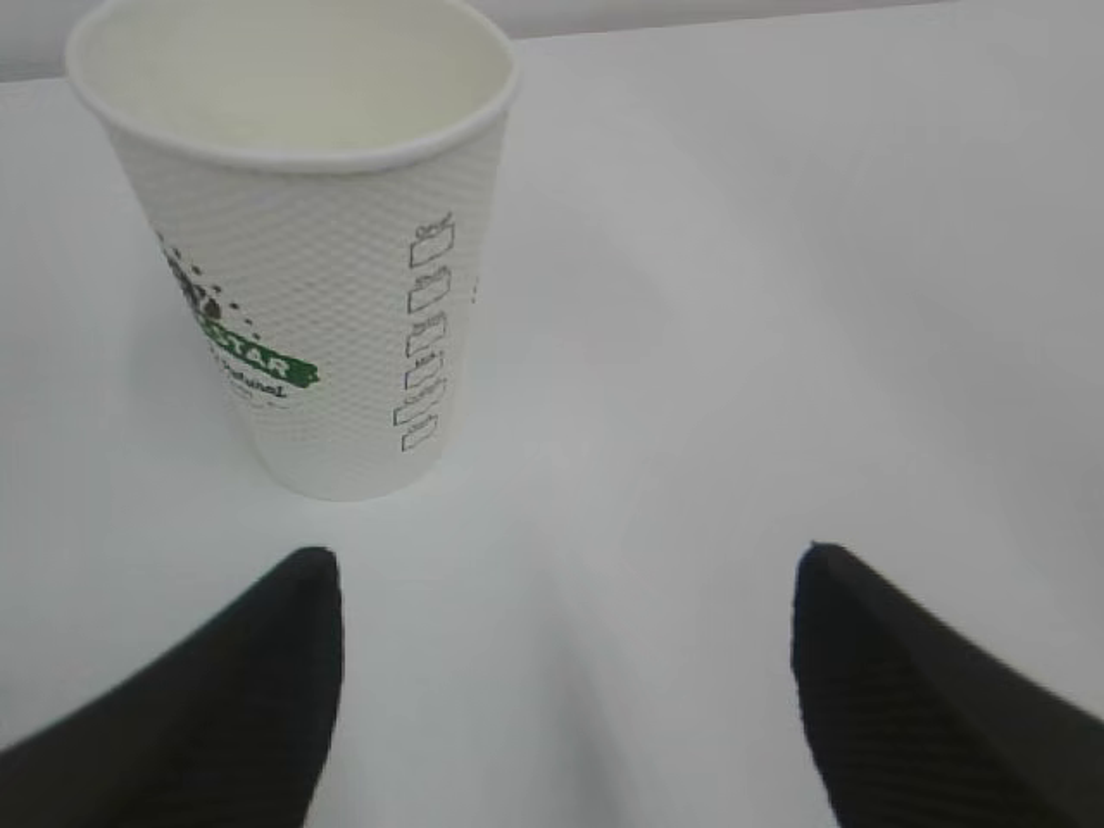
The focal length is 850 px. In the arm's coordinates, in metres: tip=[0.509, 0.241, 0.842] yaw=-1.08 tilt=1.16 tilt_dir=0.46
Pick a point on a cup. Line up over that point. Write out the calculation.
Cup: pixel (313, 242)
Spot straight below the gripper: below the picture
Gap right in the picture ≈ -0.049 m
Gap up in the picture ≈ 0.072 m
Picture right, in the arm's axes = (cos(yaw), sin(yaw)) = (cos(-1.08), sin(-1.08)) = (0.471, -0.882)
Picture up, in the arm's axes = (-sin(yaw), cos(yaw)) = (0.882, 0.471)
Move = gap right × picture right + gap up × picture up = -0.049 × (0.471, -0.882) + 0.072 × (0.882, 0.471) = (0.040, 0.077) m
New position = tip + move = (0.509, 0.241) + (0.040, 0.077) = (0.549, 0.318) m
Length of the move = √(0.040² + 0.077²) = 0.087 m
Lined up already (within 0.02 m)? 0.087 ≥ 0.02, so no
